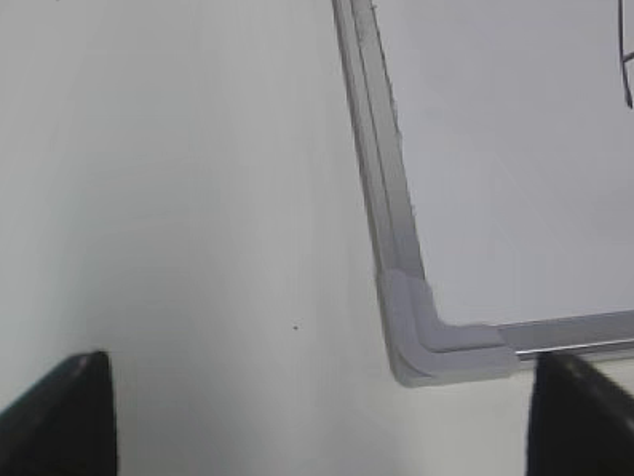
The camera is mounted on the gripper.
Seen from the camera, point column 87, row 136 lies at a depth of 39 cm.
Point column 194, row 419 is at a depth of 33 cm.
The range from the camera to point column 347, row 424 is 33 cm.
Between point column 505, row 448 and point column 202, row 47, the object deeper in the scene is point column 202, row 47.
